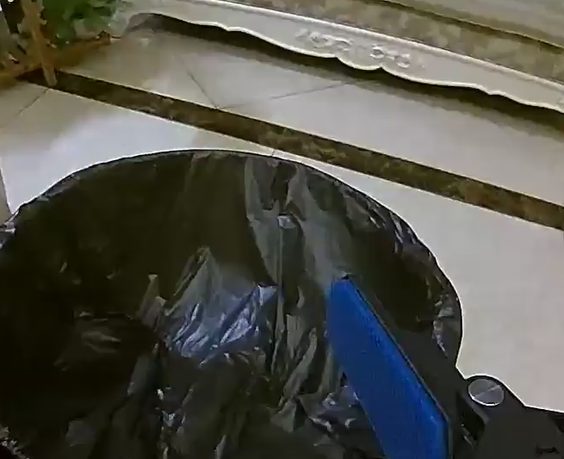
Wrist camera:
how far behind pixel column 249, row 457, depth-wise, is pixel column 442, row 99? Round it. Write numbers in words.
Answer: One hundred twenty-seven centimetres
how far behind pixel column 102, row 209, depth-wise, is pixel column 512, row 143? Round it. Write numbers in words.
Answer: One hundred nine centimetres
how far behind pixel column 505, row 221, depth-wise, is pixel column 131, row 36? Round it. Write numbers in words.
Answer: Forty centimetres
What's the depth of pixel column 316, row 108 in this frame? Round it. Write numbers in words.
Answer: One hundred forty-four centimetres
